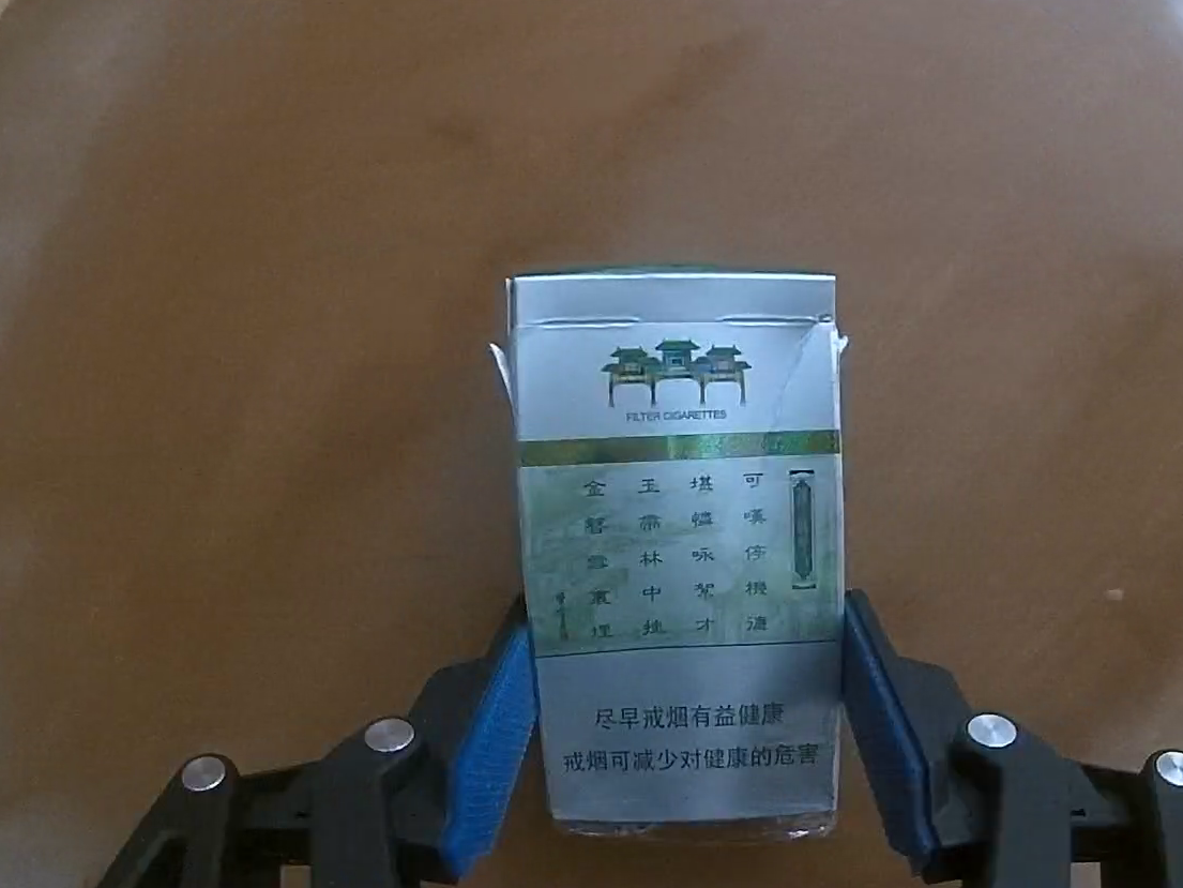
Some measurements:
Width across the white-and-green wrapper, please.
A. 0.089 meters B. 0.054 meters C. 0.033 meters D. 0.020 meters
B
